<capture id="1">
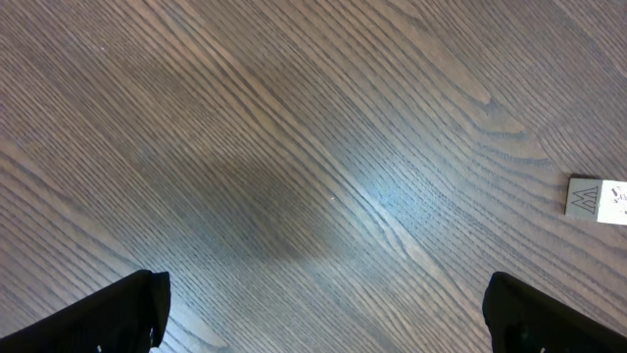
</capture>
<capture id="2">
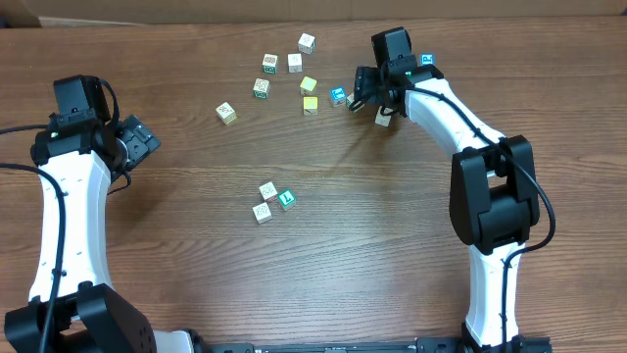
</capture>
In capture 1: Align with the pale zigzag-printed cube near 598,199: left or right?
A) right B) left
A
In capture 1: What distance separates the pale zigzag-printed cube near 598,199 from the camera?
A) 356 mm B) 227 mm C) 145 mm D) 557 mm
B
